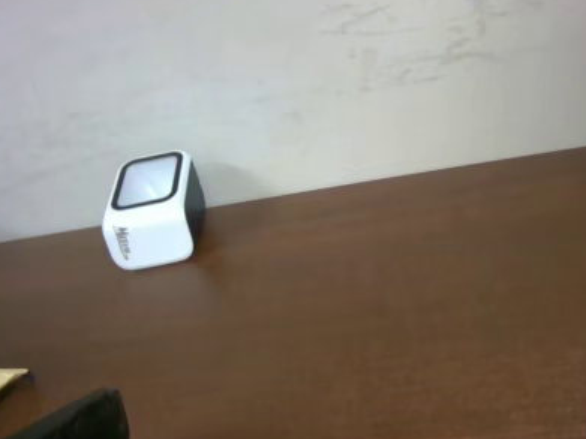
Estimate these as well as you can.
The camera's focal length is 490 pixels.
Input: How far is point [567, 405] from me, looking through this camera?
Output: Around 265 mm.
Input: What's the depth of point [174, 141] in this frame?
Output: Around 641 mm.
Input: Work out how far point [567, 405] is from point [477, 300].
Output: Around 116 mm.
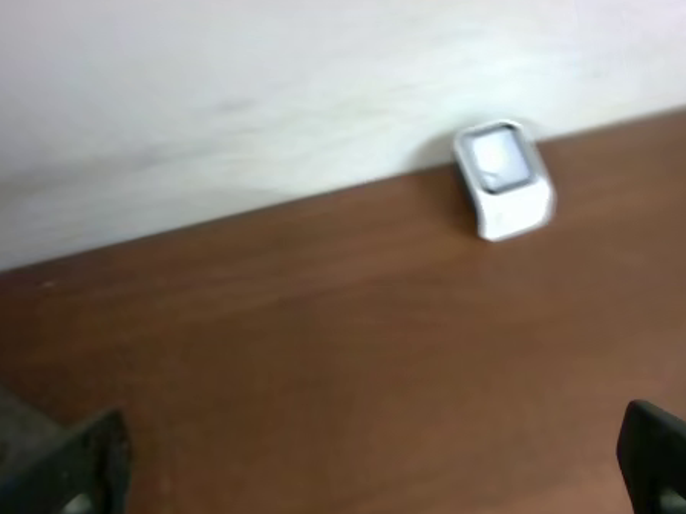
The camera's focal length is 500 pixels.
Input: How far is point [34, 77] from me, looking through this camera?
Output: Around 497 mm.
Input: What's the depth of point [547, 216] in this frame?
Output: Around 632 mm.
Input: Work out how far point [320, 422] is from point [92, 276].
Output: Around 372 mm.
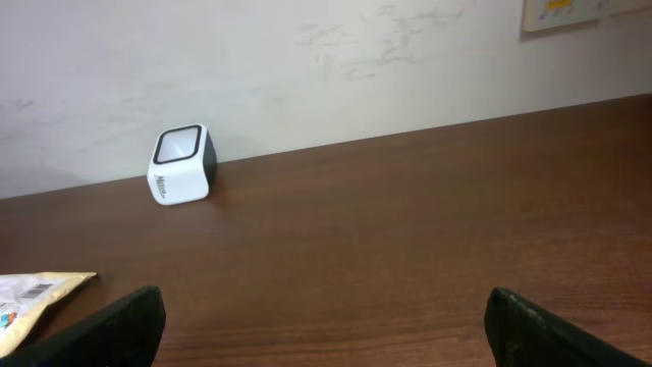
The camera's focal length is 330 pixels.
Input: How far is point [359, 263] from me, looking through this camera?
Output: Around 348 mm.
Input: What's the depth of point [166, 305] in this frame?
Output: Around 344 mm.
Input: Work out how far point [359, 263] is from point [256, 311].
Output: Around 114 mm.
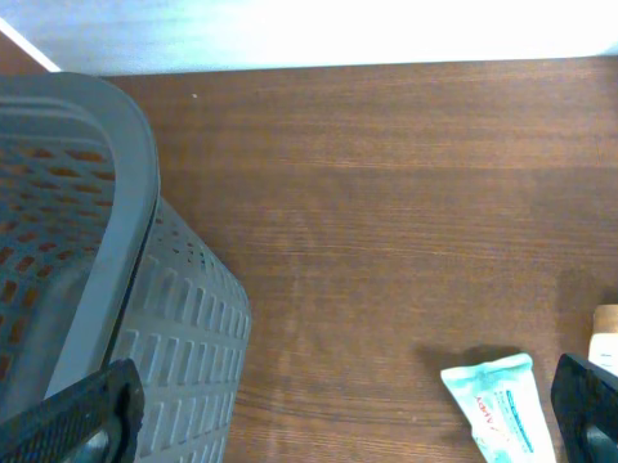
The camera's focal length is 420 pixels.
Input: How far is point [308, 62] from me, looking through this camera?
Output: Around 549 mm.
Input: What's the depth of point [124, 422] in this frame?
Output: Around 92 mm.
Input: Work out how far point [406, 431] is from point [493, 437].
Output: Around 80 mm.
